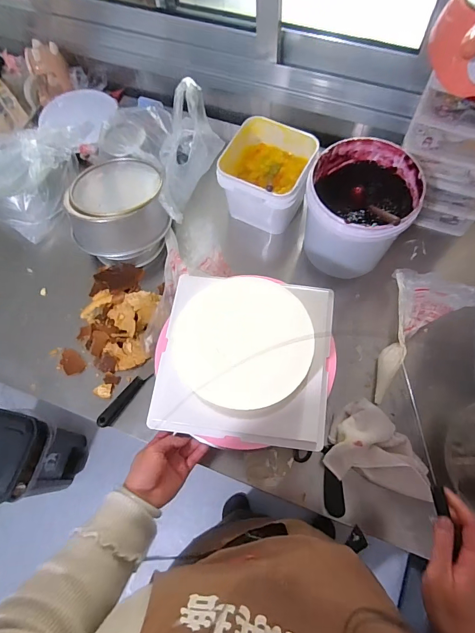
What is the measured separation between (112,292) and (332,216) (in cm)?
45.9

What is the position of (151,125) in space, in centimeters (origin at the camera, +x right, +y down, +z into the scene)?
(-17.4, -38.8, 77.7)

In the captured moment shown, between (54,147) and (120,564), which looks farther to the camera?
(54,147)

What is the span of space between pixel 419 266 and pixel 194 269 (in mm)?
480

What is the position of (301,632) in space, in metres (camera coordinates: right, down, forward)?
(0.051, 0.254, 0.269)

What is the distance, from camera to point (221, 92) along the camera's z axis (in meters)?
0.90

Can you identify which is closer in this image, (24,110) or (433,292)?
(433,292)

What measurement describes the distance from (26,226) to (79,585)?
736mm

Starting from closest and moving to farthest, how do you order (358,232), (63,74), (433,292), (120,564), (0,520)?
(120,564), (358,232), (433,292), (63,74), (0,520)

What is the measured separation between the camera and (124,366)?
2.344ft

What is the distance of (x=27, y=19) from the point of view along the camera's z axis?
1048 millimetres

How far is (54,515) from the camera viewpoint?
1.40 m

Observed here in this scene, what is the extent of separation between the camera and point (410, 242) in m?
0.79

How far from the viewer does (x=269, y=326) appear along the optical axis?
51.0 cm

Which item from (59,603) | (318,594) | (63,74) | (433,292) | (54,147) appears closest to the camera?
(318,594)

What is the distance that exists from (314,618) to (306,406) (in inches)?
10.91

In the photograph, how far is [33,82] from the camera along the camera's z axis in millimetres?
979

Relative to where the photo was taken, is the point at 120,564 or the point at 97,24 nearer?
the point at 120,564

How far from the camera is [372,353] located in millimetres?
690

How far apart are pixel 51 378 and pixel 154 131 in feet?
1.78

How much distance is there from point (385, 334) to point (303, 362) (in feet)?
0.93

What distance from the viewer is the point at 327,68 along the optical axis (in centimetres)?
84.9

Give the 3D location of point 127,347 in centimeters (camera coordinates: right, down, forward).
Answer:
(-21.7, 6.5, 71.9)
